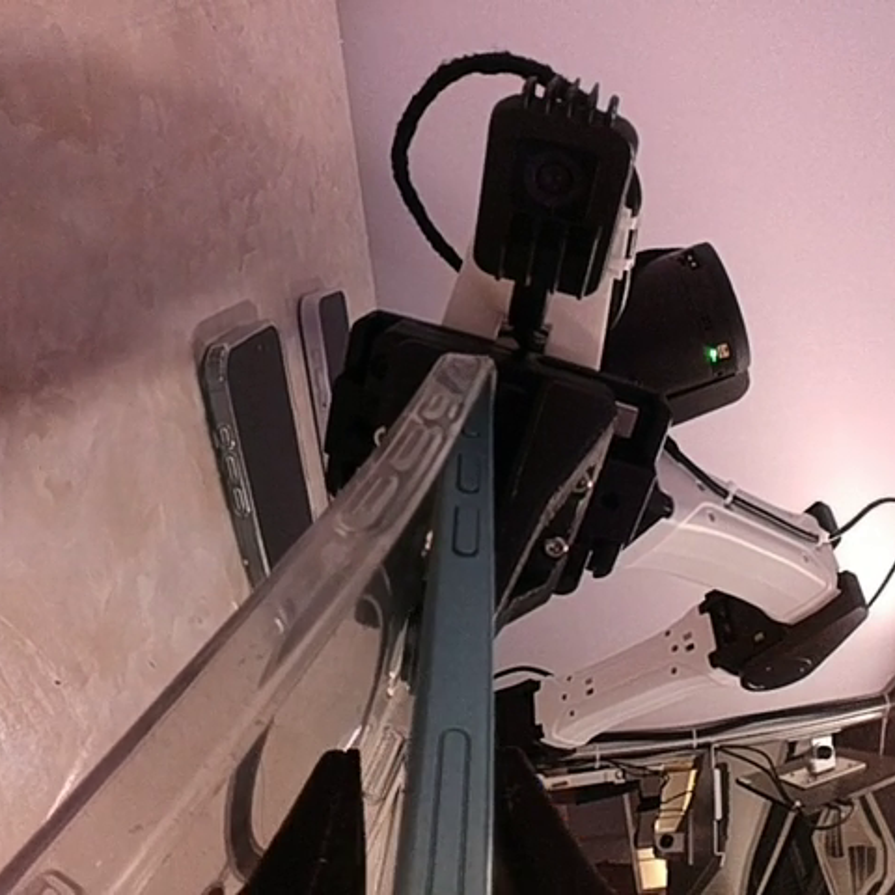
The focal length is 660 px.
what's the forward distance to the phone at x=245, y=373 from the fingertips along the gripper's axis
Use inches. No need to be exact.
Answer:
8 inches.
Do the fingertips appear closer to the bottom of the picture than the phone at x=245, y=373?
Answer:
Yes.
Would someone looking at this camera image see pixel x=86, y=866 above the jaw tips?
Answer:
No.
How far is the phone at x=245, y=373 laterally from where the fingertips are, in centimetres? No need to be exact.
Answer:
7 centimetres to the left.
